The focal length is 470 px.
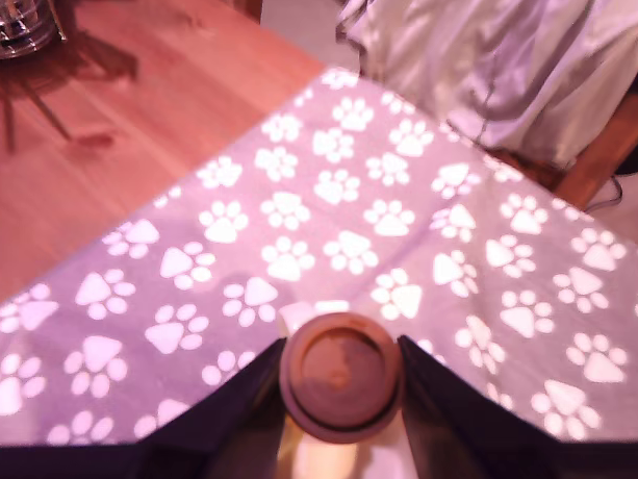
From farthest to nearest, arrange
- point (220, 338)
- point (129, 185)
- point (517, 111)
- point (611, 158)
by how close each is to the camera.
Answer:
point (517, 111), point (611, 158), point (129, 185), point (220, 338)

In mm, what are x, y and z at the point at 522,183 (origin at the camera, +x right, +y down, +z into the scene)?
(150, -41, 346)

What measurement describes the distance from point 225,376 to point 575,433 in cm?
18.7

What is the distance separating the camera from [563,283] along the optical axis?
30.0 cm

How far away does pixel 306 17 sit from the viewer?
194.1 centimetres

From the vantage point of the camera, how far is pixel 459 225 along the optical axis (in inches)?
12.23

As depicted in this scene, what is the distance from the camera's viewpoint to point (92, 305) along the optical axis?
270 mm

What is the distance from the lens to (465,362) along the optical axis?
0.833ft

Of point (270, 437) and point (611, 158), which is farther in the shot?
point (611, 158)

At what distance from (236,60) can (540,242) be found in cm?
29.4

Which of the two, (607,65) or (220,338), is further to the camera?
(607,65)

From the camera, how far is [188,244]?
30.0cm

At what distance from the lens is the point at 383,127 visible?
37.3cm

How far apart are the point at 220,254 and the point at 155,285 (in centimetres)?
4.2

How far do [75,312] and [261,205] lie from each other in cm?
13.0

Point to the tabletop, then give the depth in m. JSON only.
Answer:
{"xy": [329, 212], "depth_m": 0.322}

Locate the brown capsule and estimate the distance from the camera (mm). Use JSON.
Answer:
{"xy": [341, 376], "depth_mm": 112}

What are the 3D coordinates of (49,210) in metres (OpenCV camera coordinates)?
(-0.177, -0.019, 0.311)

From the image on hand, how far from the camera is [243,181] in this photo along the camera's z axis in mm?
334
